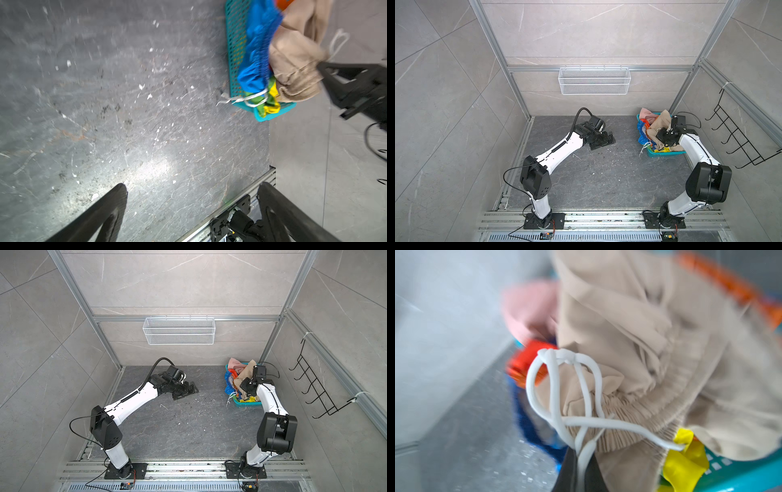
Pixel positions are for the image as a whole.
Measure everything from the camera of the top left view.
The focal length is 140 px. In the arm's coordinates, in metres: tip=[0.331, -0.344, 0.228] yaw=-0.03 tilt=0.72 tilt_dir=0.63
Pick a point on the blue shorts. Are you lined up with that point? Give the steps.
Blue shorts: at (257, 52)
Going straight down, the gripper lands at: (130, 138)
Offset right in the image: about 0.215 m
Offset up in the image: about 0.161 m
Image right, in the arm's axes = (cos(yaw), sin(yaw)) = (cos(-0.03), sin(-0.03)) = (1.000, -0.030)
Image up, in the arm's axes = (-sin(yaw), cos(yaw)) = (0.030, 1.000)
Move = offset right * image right + offset up * image up = 0.215 * (1.000, -0.030) + 0.161 * (0.030, 1.000) = (0.220, 0.155) m
Target = tip + move = (0.331, -0.344) + (0.220, 0.155) = (0.551, -0.189) m
Distance to move = sqrt(0.220^2 + 0.155^2) = 0.269 m
Lined up (within 0.02 m)? 0.269 >= 0.02, so no
